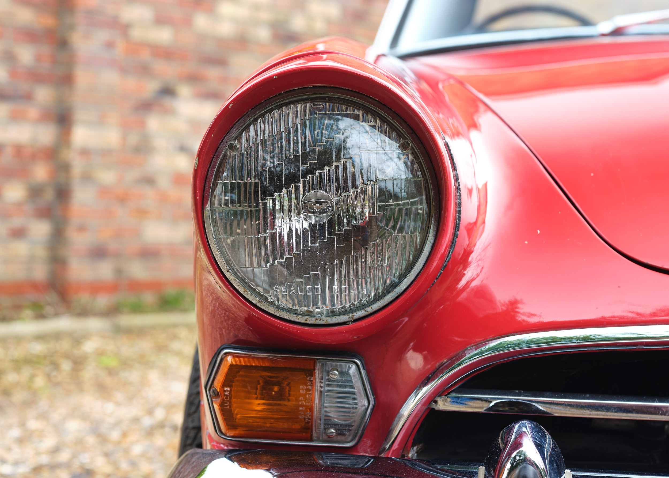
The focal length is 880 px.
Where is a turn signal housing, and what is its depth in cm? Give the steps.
Position in the image: (288, 398)
Edges: (205, 391), (372, 404)
Size in the image = sqrt((372 - 205)^2 + (404 - 391)^2) = 168 px
Physical size ≈ 12.7 cm
Depth = focal length * physical size / size in the image = 880 * 12.7 / 168 = 66.5 cm
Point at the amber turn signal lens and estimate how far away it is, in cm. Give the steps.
Position in the image: (265, 396)
Edges: (209, 391), (313, 403)
Size in the image = sqrt((313 - 209)^2 + (403 - 391)^2) = 105 px
Physical size ≈ 8.0 cm
Depth = focal length * physical size / size in the image = 880 * 8.0 / 105 = 67.0 cm
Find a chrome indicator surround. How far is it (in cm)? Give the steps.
Position in the image: (266, 353)
Edges: (205, 382), (373, 400)
Size in the image = sqrt((373 - 205)^2 + (400 - 382)^2) = 169 px
Physical size ≈ 12.8 cm
Depth = focal length * physical size / size in the image = 880 * 12.8 / 169 = 66.7 cm
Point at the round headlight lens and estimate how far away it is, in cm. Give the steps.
Position in the image: (319, 209)
Edges: (219, 149), (419, 268)
Size in the image = sqrt((419 - 219)^2 + (268 - 149)^2) = 233 px
Physical size ≈ 16.9 cm
Depth = focal length * physical size / size in the image = 880 * 16.9 / 233 = 63.8 cm
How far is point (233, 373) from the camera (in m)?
0.67
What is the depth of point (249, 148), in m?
0.64
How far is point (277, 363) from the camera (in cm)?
66.0
